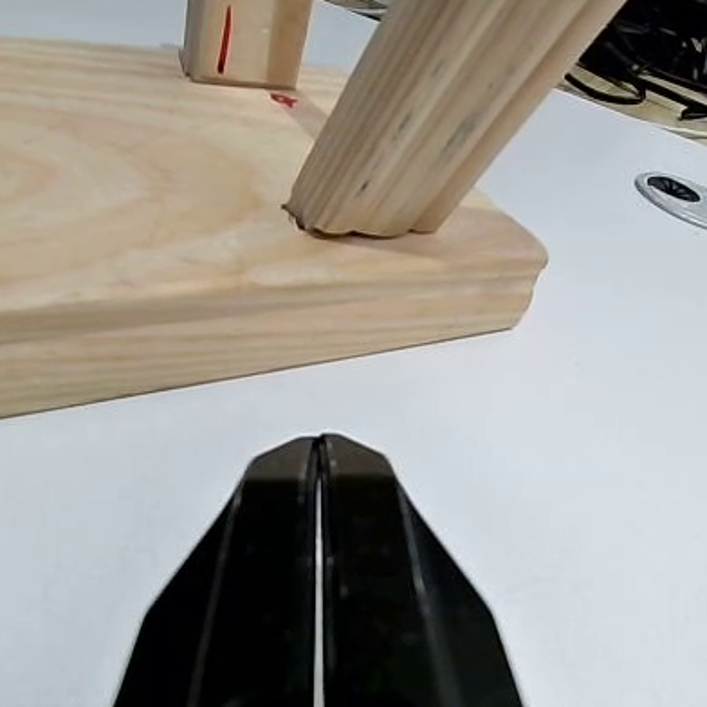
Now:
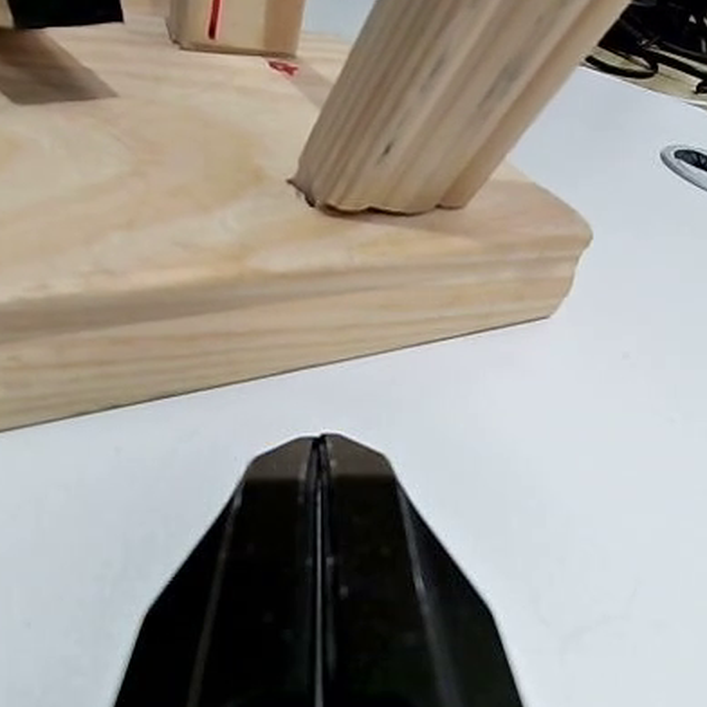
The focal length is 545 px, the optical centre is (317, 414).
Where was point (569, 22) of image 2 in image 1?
[517, 87]
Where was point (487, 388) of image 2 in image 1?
[452, 390]
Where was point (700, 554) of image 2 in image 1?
[624, 535]
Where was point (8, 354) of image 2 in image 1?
[44, 348]
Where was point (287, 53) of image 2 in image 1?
[288, 86]
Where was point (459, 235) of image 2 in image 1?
[428, 256]
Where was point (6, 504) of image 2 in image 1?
[39, 471]
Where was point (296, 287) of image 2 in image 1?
[285, 299]
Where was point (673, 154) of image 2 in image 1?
[646, 180]
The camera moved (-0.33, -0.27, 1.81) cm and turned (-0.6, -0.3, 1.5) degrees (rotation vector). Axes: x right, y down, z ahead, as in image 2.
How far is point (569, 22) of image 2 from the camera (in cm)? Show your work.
Match in image 1: (517, 87)
Lens distortion: small
Corrected for the turn = (517, 87) rotated by (0.6, 0.3, -1.5) degrees = (513, 73)
Disparity in x = 513 - 569 = -56 px
Pixels from centre = 513 - 317 = 196 px
Depth = (focal length × move right - pixels from centre × move ahead) / disparity = (545 × (-0.33) - 196 × 1.81) / (-56) = (-179.85 - 354.76) / (-56) = -534.61 / (-56) = 9.5 cm
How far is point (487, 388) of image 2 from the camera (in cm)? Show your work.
Match in image 1: (452, 390)
Lens distortion: small
Corrected for the turn = (452, 390) rotated by (0.6, 0.3, -1.5) degrees = (454, 381)
Disparity in x = 454 - 487 = -33 px
Pixels from centre = 454 - 317 = 137 px
Depth = (focal length × move right - pixels from centre × move ahead) / disparity = (545 × (-0.33) - 137 × 1.81) / (-33) = (-179.85 - 247.97) / (-33) = -427.82 / (-33) = 13.0 cm
